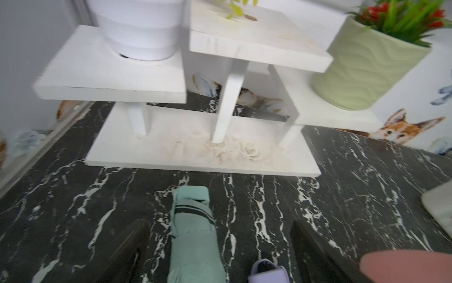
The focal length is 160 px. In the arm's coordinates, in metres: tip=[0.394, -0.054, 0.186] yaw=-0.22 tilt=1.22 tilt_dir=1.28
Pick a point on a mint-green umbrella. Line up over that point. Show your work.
Mint-green umbrella: pixel (195, 233)
Going straight down, the gripper lands at: (198, 259)
Offset right in the picture ≈ -0.007 m
Offset up in the picture ≈ 0.026 m
Picture right, in the arm's axes = (cos(yaw), sin(yaw)) = (cos(-0.22), sin(-0.22)) = (0.976, -0.218)
Picture up, in the arm's axes = (-sin(yaw), cos(yaw)) = (0.218, 0.976)
Move = offset right · picture right + offset up · picture up = -0.007 · (0.976, -0.218) + 0.026 · (0.218, 0.976) = (-0.001, 0.027) m
Goal = tip + move = (0.394, -0.054) + (-0.001, 0.027) = (0.393, -0.027) m
Distance to move = √((-0.001)² + 0.027²) = 0.027 m
Lined up to begin with (within 0.02 m)? 0.027 ≥ 0.02, so no
